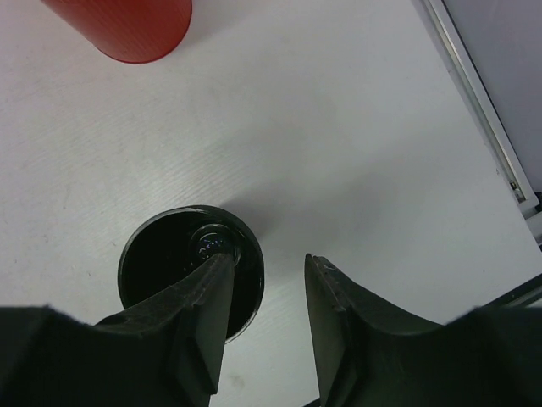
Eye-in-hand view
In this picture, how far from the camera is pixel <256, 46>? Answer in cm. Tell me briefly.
Pixel <256, 46> has a depth from the camera of 31.3 centimetres.
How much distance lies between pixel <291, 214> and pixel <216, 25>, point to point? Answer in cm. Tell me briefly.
Measured in 3D, the distance from pixel <291, 214> to pixel <216, 25> is 19.2 centimetres.
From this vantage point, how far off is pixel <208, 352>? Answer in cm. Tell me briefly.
Along the camera's viewing axis, pixel <208, 352> is 9.5 centimetres out.
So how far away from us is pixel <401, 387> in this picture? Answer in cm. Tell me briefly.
From the viewpoint of this photo, pixel <401, 387> is 5.0 centimetres away.
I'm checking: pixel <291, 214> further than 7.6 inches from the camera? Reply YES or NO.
YES.
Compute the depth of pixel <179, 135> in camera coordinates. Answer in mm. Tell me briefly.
The z-distance from the camera to pixel <179, 135> is 316 millimetres.
